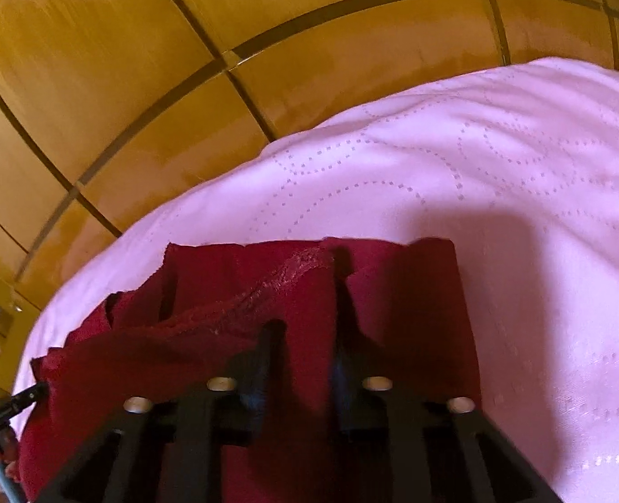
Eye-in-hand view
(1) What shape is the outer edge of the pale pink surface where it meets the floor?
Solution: It is a broad, curved arc.
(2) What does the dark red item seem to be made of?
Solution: It seems to be made of soft fabric.
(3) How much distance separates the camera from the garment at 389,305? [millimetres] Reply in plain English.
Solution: 114 millimeters or so.
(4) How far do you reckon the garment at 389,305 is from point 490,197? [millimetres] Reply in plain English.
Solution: That's roughly 97 millimeters.
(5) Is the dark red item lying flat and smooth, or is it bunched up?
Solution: It is folded and somewhat bunched up, with visible creases.
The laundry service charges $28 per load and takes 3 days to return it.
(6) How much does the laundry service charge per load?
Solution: $28 per load
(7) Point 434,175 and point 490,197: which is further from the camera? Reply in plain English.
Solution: My answer is point 434,175.
